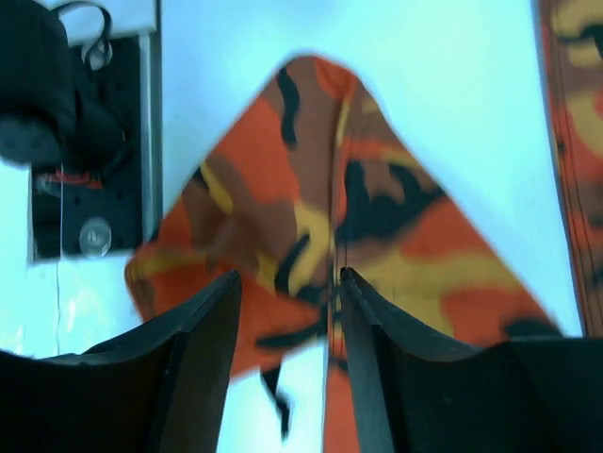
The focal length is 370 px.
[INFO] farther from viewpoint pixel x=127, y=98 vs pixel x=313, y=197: pixel x=127, y=98
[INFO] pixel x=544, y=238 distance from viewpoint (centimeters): 26.4
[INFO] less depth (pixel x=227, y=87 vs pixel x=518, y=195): pixel x=518, y=195
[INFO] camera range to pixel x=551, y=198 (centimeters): 26.7
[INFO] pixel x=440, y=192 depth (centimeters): 25.8
